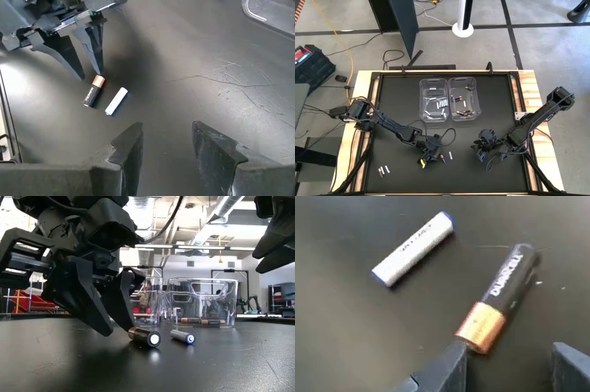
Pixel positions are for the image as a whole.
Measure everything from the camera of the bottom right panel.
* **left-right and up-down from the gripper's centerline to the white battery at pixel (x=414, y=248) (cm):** 4.0 to the left, then 3.7 up
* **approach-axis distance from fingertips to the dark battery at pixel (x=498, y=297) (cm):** 1.3
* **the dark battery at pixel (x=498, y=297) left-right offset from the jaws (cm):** 0.4 to the left
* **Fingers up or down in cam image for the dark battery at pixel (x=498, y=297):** up
